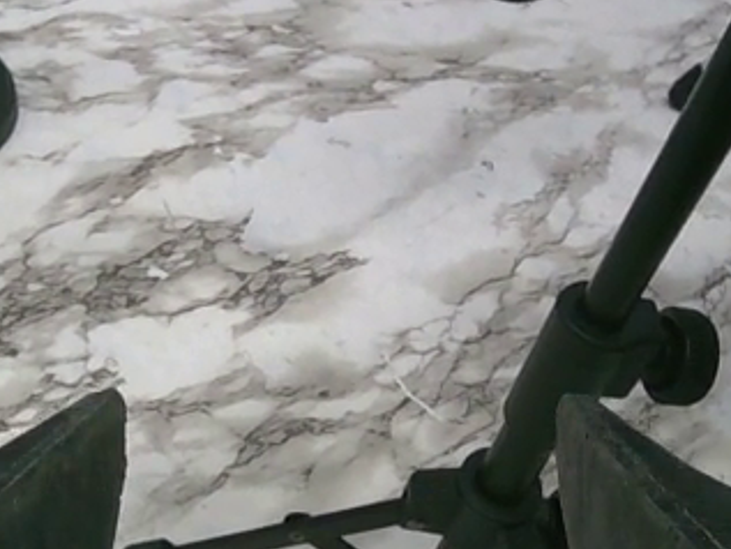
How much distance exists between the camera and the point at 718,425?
379mm

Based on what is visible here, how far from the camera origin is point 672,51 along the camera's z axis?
59.1 cm

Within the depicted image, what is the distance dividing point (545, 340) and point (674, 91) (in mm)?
396

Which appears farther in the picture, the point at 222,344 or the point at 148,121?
the point at 148,121

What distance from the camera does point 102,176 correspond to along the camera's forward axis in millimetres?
417

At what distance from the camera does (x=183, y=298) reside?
376 mm

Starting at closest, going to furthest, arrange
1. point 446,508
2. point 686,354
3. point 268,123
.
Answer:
point 686,354, point 446,508, point 268,123

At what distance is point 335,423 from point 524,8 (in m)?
0.357

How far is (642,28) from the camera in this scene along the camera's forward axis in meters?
0.604

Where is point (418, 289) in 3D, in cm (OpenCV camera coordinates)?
(2.4, 0.7, 40.3)

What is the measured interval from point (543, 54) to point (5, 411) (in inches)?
15.07

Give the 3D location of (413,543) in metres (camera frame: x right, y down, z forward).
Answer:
(0.017, 0.096, 0.318)

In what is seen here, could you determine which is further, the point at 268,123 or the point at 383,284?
the point at 268,123

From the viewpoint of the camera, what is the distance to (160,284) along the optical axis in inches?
14.93

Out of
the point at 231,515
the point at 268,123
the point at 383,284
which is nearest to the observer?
the point at 231,515

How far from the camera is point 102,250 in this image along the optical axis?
1.270ft

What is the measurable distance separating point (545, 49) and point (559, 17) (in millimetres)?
44

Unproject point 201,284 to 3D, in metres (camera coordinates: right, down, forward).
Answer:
(-0.069, 0.005, 0.383)

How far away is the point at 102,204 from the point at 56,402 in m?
0.107

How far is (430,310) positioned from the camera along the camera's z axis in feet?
1.298

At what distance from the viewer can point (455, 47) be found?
546 millimetres

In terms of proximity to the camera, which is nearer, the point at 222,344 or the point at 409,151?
the point at 222,344

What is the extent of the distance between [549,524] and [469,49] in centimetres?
36.9
